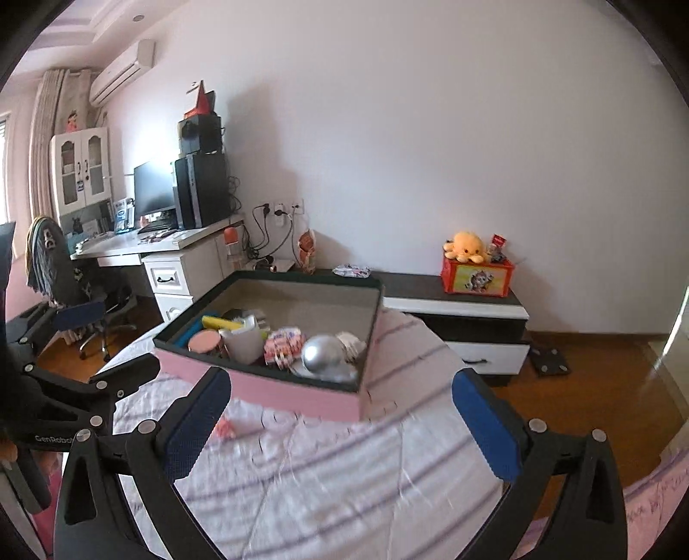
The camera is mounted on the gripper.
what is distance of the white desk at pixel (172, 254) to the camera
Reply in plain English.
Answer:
The estimated depth of the white desk at pixel (172, 254) from the camera is 976 mm.
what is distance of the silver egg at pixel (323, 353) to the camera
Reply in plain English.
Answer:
The estimated depth of the silver egg at pixel (323, 353) from the camera is 260 mm.
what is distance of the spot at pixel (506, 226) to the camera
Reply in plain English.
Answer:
The estimated depth of the spot at pixel (506, 226) from the camera is 1132 mm.
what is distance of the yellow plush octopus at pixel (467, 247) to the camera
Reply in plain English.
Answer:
The estimated depth of the yellow plush octopus at pixel (467, 247) from the camera is 1044 mm.
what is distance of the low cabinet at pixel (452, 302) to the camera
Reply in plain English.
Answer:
The estimated depth of the low cabinet at pixel (452, 302) from the camera is 1072 mm.
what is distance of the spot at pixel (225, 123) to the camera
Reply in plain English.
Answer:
The estimated depth of the spot at pixel (225, 123) from the camera is 1181 mm.
